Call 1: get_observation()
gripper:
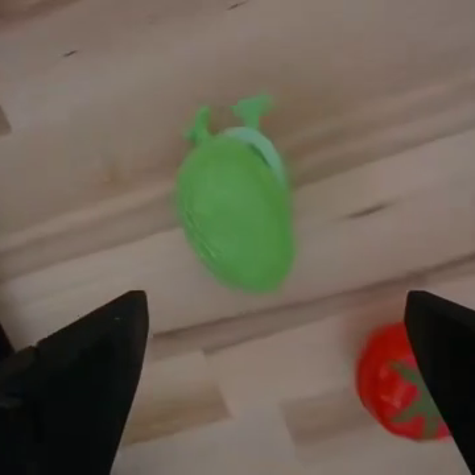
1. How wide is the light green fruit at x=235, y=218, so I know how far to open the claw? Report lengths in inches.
1.9
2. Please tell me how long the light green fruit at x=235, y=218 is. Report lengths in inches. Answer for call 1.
2.8
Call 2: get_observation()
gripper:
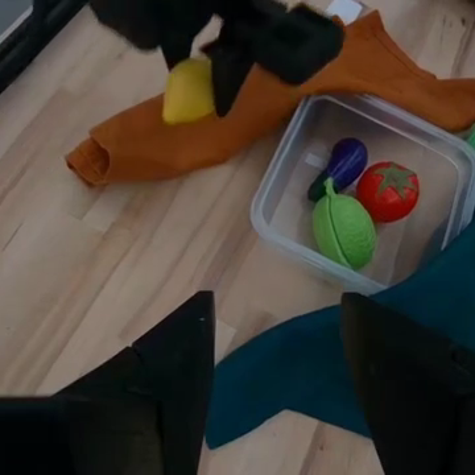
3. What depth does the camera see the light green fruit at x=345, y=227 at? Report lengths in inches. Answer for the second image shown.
14.1
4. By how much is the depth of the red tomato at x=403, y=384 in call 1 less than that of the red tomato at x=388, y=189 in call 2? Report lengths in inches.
7.5
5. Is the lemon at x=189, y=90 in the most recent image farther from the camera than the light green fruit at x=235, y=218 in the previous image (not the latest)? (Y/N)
Y.
